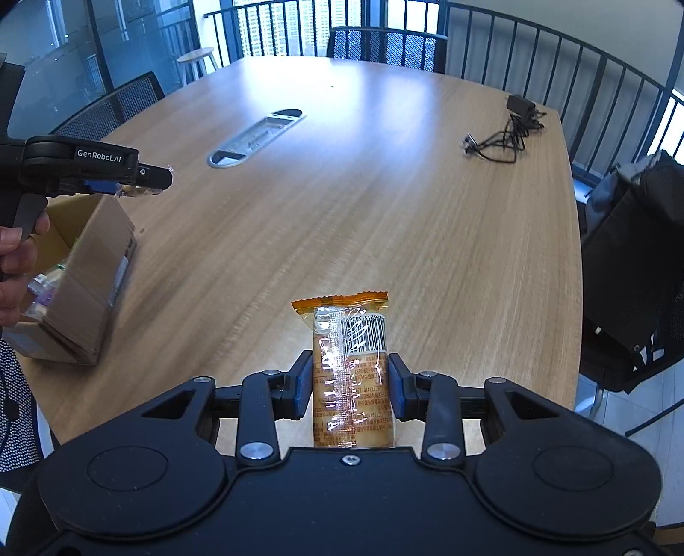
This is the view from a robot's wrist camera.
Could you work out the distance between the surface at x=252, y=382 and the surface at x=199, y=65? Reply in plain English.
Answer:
The distance is about 256.5 cm.
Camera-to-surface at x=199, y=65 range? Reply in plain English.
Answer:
About 174.6 cm.
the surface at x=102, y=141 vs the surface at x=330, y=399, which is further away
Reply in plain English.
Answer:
The surface at x=102, y=141, I'd say.
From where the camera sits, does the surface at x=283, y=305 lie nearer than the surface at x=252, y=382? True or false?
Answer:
False
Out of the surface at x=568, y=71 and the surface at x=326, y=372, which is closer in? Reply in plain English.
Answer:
The surface at x=326, y=372, I think.
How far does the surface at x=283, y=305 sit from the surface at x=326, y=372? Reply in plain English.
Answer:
~21.3 cm
